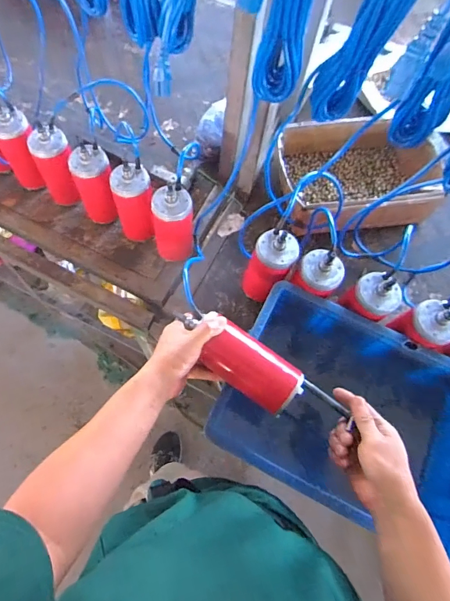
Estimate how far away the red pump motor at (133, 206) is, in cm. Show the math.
Endpoints: (126, 162), (140, 241)
True size ≈ 16.9 cm
Apparent size = √((140 - 126)² + (241 - 162)²) = 80 px
Focal length ≈ 370 px
Distance from the camera = focal length × true size / apparent size = 370 × 16.9 / 80 = 78.2 cm
